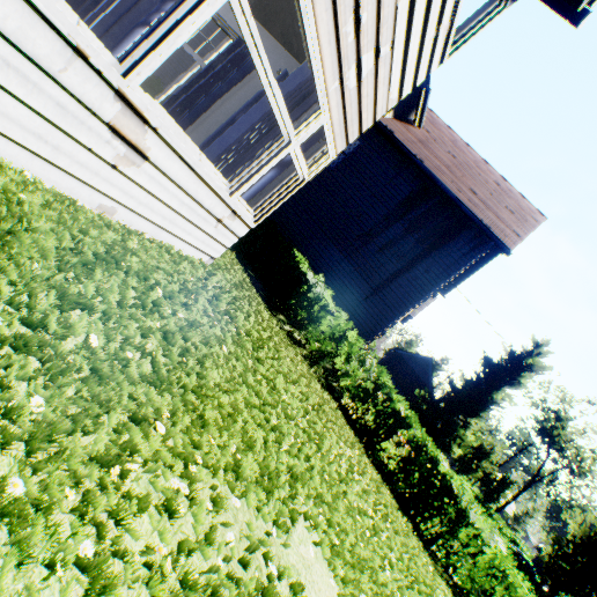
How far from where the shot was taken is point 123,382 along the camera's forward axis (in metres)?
2.13

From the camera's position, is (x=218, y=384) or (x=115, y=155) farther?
(x=218, y=384)

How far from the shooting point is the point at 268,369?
509cm

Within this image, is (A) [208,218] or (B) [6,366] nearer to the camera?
(B) [6,366]

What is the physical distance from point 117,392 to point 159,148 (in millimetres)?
2189

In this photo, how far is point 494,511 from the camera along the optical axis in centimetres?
5103

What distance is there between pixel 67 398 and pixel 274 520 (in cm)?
204

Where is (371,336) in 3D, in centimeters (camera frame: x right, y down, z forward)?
(264, 138, 1361)

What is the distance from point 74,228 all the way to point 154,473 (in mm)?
1801

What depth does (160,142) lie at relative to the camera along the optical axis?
3.16 m

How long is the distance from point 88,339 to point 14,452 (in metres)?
0.80

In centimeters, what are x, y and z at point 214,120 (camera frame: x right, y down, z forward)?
(-145, -304, 634)

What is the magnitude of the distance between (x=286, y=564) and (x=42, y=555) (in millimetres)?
1985

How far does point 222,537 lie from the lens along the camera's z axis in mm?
2279

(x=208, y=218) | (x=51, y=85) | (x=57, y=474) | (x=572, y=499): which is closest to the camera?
(x=57, y=474)

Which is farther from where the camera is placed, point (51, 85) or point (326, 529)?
point (326, 529)

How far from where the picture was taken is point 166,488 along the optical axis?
6.64 ft

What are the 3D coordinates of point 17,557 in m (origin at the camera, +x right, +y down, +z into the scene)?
(-0.96, 0.89, 1.20)

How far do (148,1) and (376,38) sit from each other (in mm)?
2400

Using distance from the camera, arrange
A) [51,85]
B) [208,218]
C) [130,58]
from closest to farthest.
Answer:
[51,85], [130,58], [208,218]

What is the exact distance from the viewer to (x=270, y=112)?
4.44 meters

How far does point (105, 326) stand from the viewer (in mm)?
2252

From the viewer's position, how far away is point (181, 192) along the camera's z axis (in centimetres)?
386
